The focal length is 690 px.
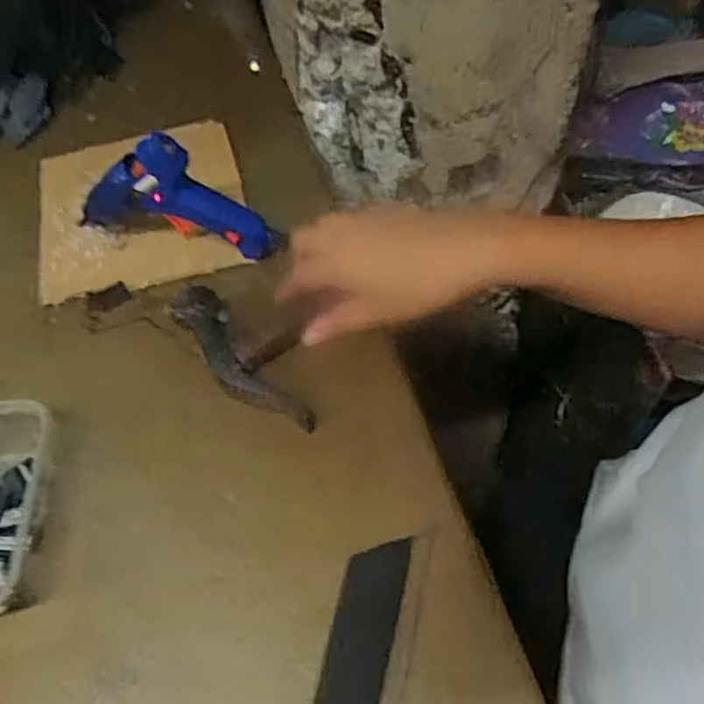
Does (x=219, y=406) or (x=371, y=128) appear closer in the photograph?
(x=219, y=406)

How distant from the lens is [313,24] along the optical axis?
1.573 ft

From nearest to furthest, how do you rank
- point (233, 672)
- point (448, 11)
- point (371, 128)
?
point (233, 672) → point (448, 11) → point (371, 128)

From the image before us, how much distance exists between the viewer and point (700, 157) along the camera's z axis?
0.768 meters

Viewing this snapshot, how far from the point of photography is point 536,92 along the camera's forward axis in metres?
0.527

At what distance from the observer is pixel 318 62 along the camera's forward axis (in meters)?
0.518

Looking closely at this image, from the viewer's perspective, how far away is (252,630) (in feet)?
1.135

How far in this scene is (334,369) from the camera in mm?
425

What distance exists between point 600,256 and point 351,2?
0.225 metres

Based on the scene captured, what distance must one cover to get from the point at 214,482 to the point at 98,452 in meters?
0.077

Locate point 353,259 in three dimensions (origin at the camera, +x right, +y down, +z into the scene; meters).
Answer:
(0.001, -0.054, 0.403)

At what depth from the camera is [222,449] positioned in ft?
1.347

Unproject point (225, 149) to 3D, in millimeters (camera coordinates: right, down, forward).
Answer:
(-104, -166, 561)

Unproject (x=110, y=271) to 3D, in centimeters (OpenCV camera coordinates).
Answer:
(-17.4, -5.8, 49.3)

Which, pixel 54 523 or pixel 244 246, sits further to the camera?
pixel 244 246

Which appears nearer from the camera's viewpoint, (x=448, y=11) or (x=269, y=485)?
(x=269, y=485)

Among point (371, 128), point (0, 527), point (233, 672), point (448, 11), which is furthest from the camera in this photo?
point (371, 128)

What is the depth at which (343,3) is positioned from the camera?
1.435ft

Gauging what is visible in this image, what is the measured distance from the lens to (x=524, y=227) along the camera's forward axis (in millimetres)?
391

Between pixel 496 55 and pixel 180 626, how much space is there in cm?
42.2

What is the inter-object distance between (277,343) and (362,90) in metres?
0.214

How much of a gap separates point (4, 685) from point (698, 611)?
319 millimetres

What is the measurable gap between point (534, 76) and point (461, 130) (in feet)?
0.214
